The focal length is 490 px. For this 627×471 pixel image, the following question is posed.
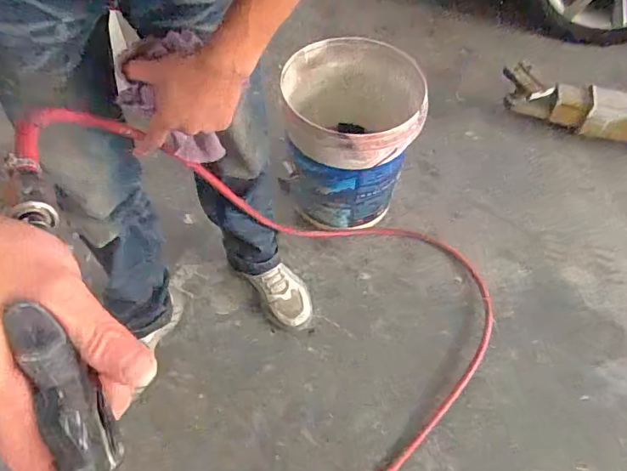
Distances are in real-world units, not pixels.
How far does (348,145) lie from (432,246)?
437 millimetres

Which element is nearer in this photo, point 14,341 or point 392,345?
point 14,341

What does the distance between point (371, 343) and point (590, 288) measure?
536 millimetres

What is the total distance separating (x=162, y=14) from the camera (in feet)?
1.906

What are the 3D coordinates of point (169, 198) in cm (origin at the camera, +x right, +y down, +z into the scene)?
(-36.2, -9.3, 124.1)

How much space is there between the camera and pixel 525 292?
118.8cm

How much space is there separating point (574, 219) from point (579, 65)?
0.598 metres

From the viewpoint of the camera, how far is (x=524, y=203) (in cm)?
133.1

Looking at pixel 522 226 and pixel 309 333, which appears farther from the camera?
pixel 522 226

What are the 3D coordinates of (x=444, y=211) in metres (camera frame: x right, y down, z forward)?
(0.355, -0.065, 1.335)

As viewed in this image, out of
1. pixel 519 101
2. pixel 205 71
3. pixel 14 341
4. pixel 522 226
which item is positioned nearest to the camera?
pixel 14 341

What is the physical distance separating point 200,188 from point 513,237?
32.09 inches

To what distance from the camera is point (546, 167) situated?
4.492 ft

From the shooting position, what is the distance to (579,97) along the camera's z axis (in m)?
1.455

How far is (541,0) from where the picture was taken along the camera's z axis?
5.310 feet

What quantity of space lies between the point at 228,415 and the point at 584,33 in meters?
1.630

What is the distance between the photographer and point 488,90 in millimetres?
1516

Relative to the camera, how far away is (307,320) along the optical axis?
108.5 centimetres

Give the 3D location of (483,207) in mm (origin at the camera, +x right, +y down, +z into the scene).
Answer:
(467, -76, 1352)

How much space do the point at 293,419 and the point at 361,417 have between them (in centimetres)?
13.9

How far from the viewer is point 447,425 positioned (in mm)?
1023

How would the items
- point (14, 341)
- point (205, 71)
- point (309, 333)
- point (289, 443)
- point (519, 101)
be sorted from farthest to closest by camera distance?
1. point (519, 101)
2. point (309, 333)
3. point (289, 443)
4. point (205, 71)
5. point (14, 341)

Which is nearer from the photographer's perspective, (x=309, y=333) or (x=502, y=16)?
(x=309, y=333)
